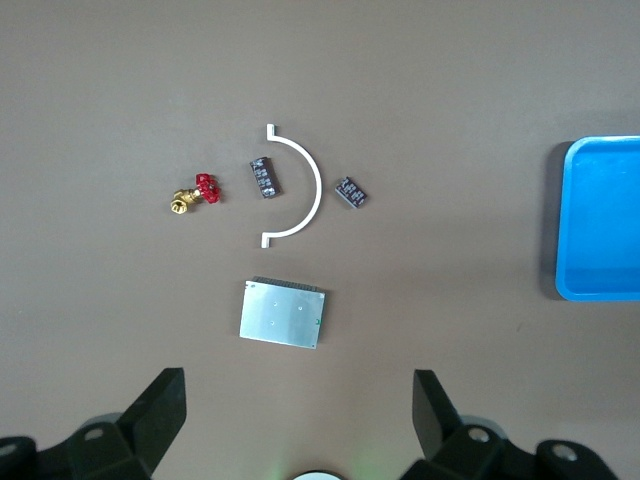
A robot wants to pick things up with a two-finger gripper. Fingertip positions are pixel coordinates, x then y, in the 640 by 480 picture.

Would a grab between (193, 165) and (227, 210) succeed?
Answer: Yes

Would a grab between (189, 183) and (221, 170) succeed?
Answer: Yes

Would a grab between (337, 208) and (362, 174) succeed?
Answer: Yes

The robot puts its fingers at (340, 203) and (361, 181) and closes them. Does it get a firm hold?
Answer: Yes

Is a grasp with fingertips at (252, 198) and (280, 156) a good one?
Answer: Yes

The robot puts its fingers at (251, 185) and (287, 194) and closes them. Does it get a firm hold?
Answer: Yes

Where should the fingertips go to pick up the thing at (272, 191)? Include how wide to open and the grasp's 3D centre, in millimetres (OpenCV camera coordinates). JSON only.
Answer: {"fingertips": [[253, 183], [279, 173]], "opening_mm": 45, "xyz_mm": [-93, -108, 634]}

